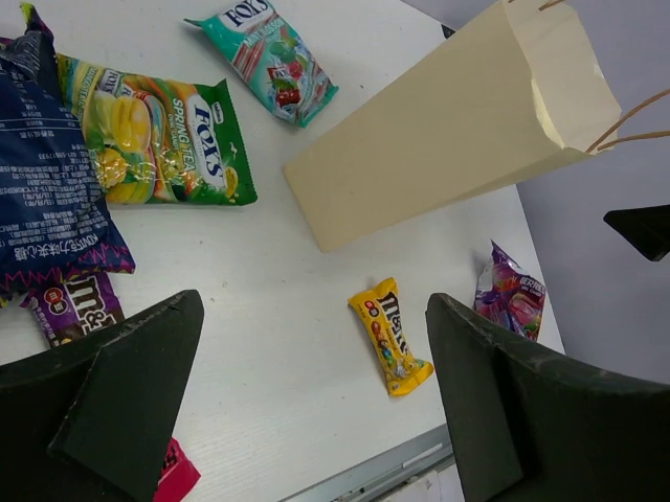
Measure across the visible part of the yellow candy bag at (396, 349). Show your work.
Real span ≈ 12.7 cm
Edge pixels: (370, 289), (414, 388)
Span in pixels = √((414 - 370)² + (388 - 289)²) = 108 px
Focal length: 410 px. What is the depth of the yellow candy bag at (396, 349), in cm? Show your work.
Distance from the camera = focal length · real span / span in pixels = 410 · 12.7 / 108 = 48.2 cm
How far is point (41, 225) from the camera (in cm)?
26.1
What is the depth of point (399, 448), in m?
0.47
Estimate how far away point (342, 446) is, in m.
0.42
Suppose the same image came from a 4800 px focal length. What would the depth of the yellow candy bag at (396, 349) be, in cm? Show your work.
Distance from the camera = focal length · real span / span in pixels = 4800 · 12.7 / 108 = 564.4 cm
